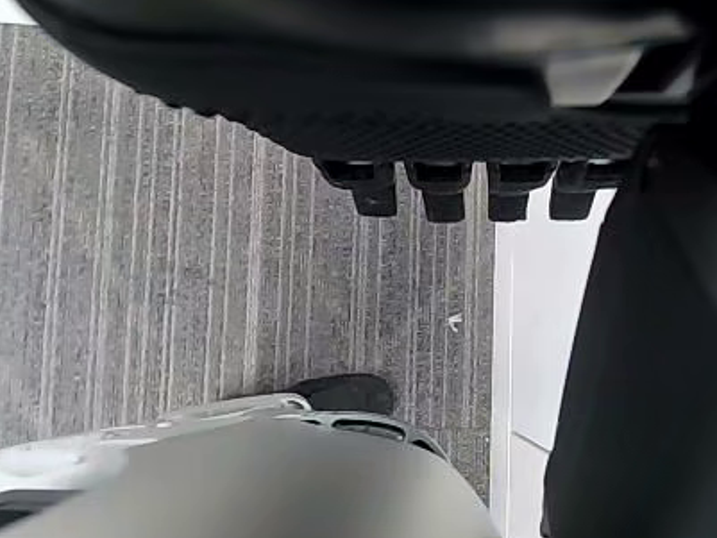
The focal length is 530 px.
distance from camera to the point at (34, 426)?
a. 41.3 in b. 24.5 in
b
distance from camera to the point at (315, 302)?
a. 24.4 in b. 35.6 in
a
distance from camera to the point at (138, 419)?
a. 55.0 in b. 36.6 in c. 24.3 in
c
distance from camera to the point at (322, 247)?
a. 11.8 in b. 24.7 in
b
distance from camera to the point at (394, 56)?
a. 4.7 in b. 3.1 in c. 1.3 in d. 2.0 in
d
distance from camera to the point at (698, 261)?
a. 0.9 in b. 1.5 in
b
